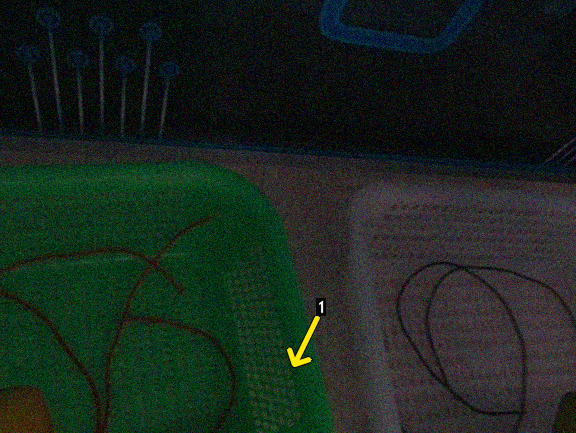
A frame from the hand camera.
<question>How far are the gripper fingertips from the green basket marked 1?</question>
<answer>26.6 cm</answer>
